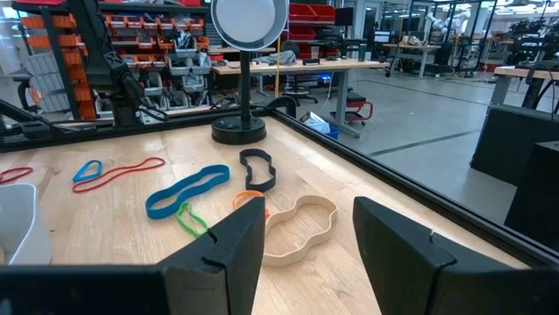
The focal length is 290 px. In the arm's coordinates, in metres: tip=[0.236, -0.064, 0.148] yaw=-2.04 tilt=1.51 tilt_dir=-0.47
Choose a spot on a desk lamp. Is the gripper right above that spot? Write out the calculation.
Desk lamp: pixel (249, 20)
Going straight down, the gripper lands: below the image
Offset right in the image ≈ -0.063 m
Offset up in the image ≈ 0.420 m
Image right, in the arm's axes = (cos(yaw), sin(yaw)) = (cos(-2.04), sin(-2.04)) = (-0.452, -0.892)
Image up, in the arm's axes = (-sin(yaw), cos(yaw)) = (0.892, -0.452)
Move = offset right · image right + offset up · image up = -0.063 · (-0.452, -0.892) + 0.420 · (0.892, -0.452) = (0.403, -0.134) m
Target = tip + move = (0.236, -0.064) + (0.403, -0.134) = (0.639, -0.198) m
Distance to move = √(0.403² + (-0.134)²) = 0.425 m
Lined up (within 0.02 m)? 0.425 ≥ 0.02, so no
